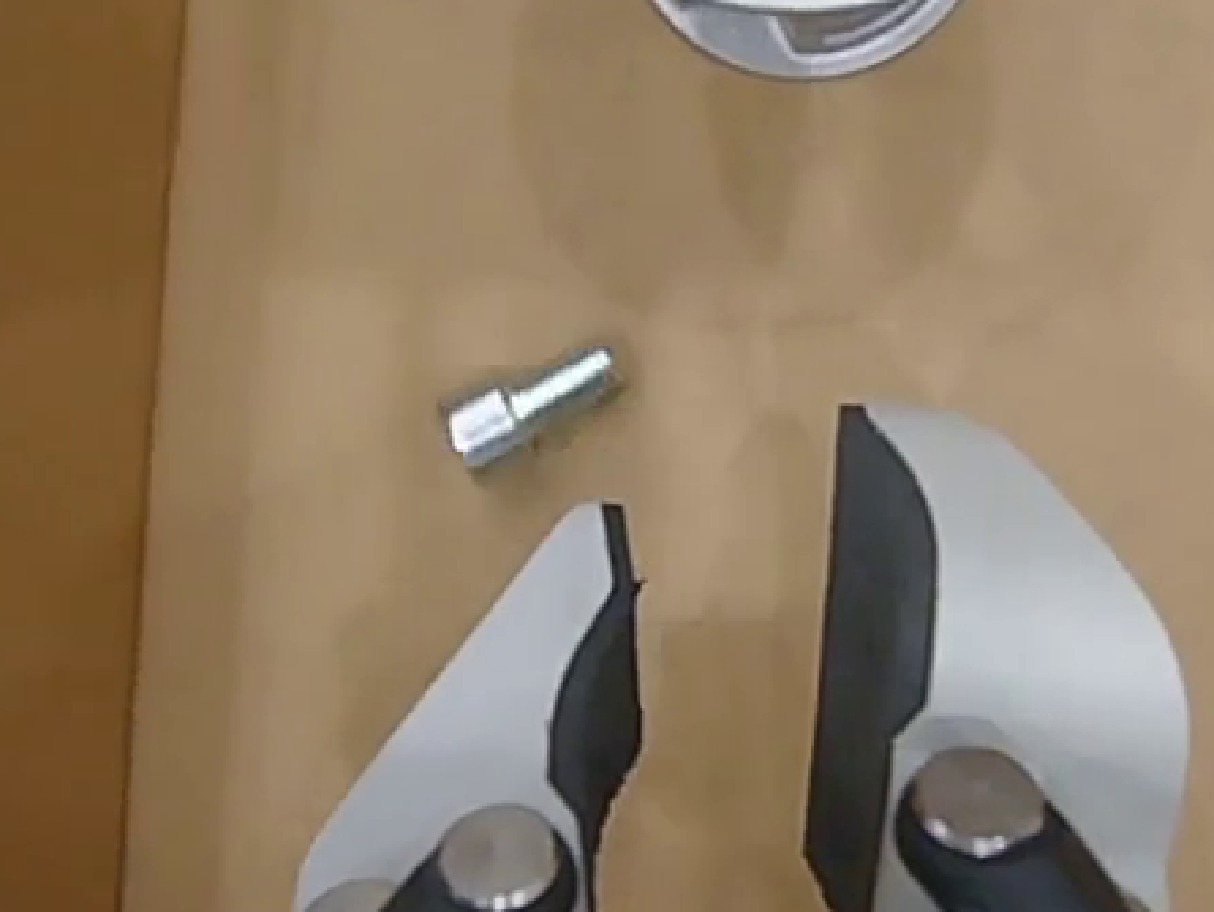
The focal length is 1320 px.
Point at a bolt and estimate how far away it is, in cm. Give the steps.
Pixel: (532, 415)
Endpoints: (449, 445), (617, 361)
Size in pixels = √((617 − 449)² + (445 − 361)²) = 188 px
Physical size ≈ 2.3 cm
Distance = focal length × physical size ÷ size in pixels = 1320 × 2.3 ÷ 188 = 16.1 cm
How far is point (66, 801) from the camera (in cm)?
16.1
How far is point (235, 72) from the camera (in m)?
0.17
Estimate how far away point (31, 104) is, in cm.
13.9
